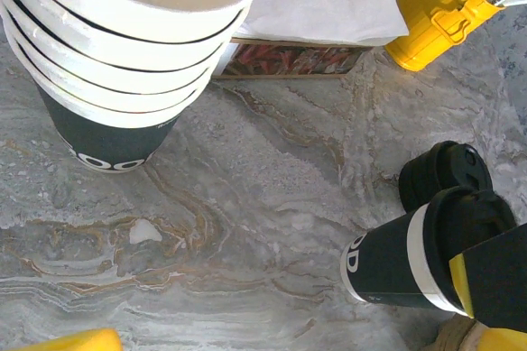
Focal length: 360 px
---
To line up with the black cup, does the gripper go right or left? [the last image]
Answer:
right
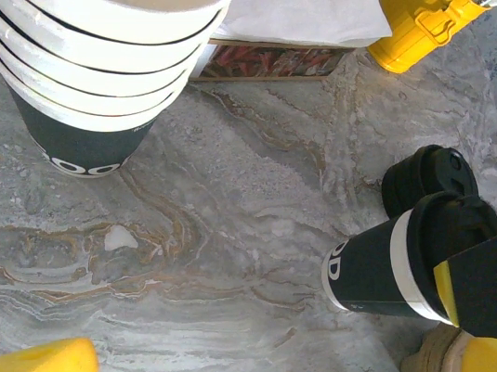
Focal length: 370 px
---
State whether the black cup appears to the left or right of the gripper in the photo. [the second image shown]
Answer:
right
